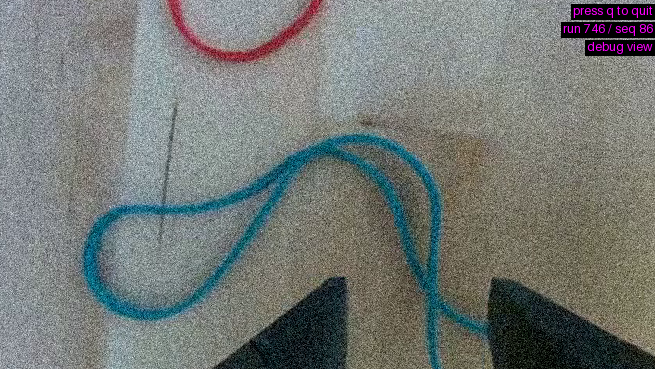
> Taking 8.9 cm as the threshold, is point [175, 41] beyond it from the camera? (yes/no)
yes
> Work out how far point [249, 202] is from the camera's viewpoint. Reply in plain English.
Point [249, 202] appears at a camera distance of 12.5 cm.
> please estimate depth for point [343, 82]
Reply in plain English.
Measured from the camera, point [343, 82] is 12.3 cm away.
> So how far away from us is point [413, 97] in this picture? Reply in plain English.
Point [413, 97] has a depth from the camera of 12.1 cm.
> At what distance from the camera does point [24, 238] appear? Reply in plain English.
Relative to the camera, point [24, 238] sits at a depth of 13.3 cm.
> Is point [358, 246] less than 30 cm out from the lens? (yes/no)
yes
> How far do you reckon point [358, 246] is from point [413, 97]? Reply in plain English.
The estimated distance from point [413, 97] to point [358, 246] is 3.7 cm.
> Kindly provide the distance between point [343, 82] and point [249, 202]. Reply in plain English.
The Euclidean distance from point [343, 82] to point [249, 202] measures 3.6 cm.
